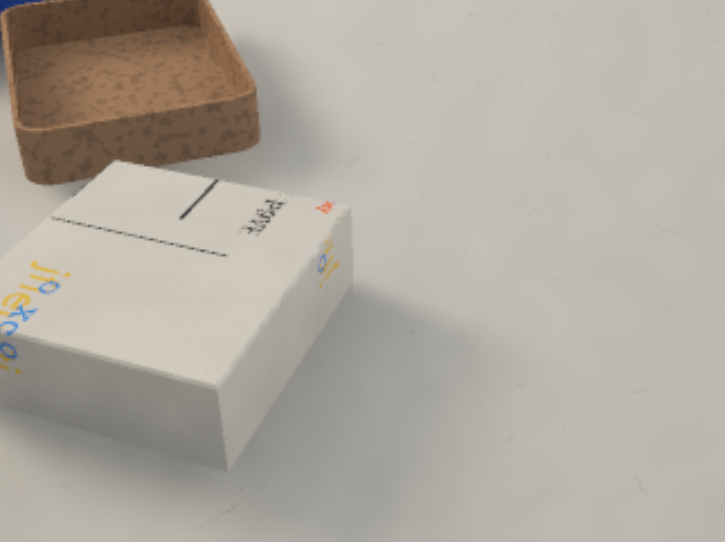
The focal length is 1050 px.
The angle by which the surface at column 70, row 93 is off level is 0 deg.
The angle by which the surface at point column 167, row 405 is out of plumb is 0 deg.
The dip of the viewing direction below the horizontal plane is 36 deg.
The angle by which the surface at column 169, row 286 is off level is 0 deg.
